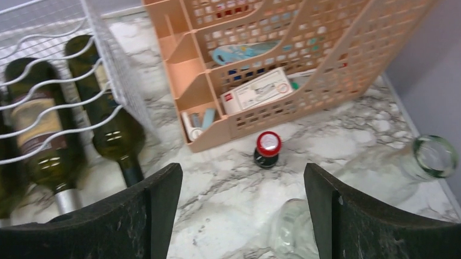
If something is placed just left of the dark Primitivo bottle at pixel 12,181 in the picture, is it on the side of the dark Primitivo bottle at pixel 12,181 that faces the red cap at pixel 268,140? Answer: no
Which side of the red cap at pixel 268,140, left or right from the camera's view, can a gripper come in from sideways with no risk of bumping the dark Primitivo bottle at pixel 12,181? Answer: right
